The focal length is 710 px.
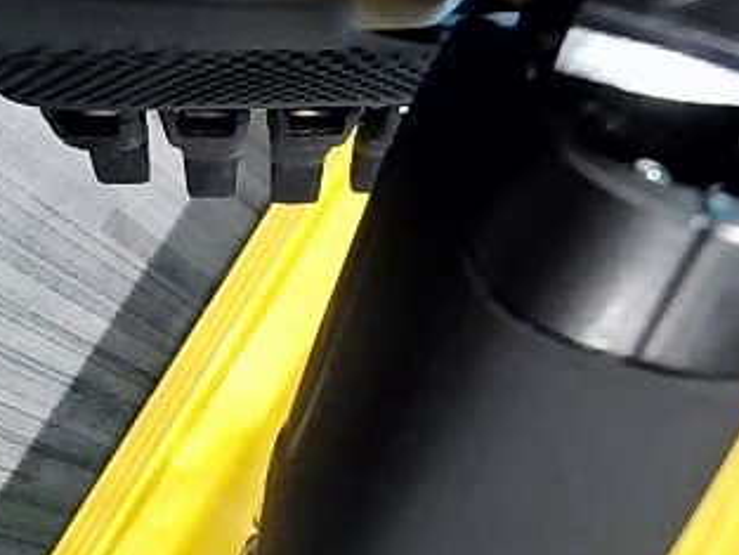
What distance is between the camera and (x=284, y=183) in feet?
0.640

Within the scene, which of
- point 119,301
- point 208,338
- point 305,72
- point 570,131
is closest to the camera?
point 570,131

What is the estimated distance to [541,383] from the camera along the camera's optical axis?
6.5 centimetres

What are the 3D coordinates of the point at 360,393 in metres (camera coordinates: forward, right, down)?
(0.073, -0.001, 0.012)

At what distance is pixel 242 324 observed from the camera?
62.2 cm

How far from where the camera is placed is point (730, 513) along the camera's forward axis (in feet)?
1.333

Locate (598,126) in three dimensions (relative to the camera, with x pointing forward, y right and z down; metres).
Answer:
(0.061, 0.018, -0.012)

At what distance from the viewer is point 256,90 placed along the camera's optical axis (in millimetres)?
96

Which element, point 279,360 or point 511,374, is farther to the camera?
point 279,360

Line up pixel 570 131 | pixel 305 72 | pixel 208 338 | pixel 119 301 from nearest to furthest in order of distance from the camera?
1. pixel 570 131
2. pixel 305 72
3. pixel 208 338
4. pixel 119 301

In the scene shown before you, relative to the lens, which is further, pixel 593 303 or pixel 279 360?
pixel 279 360

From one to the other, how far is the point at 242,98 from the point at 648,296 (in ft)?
0.203

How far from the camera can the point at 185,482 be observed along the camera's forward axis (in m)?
0.620

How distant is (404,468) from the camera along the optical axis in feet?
0.234

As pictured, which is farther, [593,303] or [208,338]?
[208,338]

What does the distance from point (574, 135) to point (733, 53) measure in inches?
0.55

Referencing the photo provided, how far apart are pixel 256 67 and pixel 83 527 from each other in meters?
0.601

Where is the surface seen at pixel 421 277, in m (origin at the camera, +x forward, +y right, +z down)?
(0.067, 0.005, 0.000)

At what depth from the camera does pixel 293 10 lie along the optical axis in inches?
2.40

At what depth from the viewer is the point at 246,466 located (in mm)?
678

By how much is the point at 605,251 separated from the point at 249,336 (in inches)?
22.87

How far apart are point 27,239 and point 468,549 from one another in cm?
65.9

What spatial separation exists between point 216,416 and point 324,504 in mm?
567
